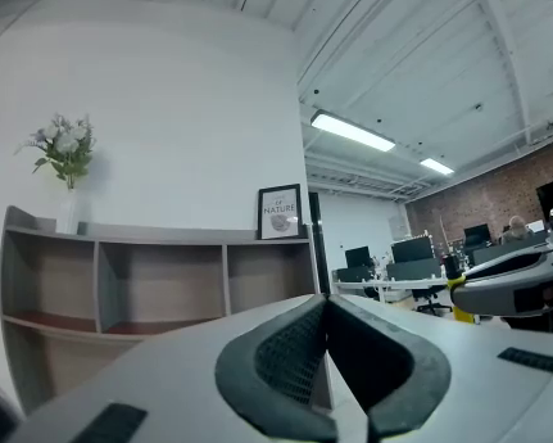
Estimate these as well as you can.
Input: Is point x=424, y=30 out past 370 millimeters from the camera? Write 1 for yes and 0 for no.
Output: 1
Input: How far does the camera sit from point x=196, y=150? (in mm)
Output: 679
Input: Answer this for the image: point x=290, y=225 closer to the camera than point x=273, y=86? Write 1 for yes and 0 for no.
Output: 1
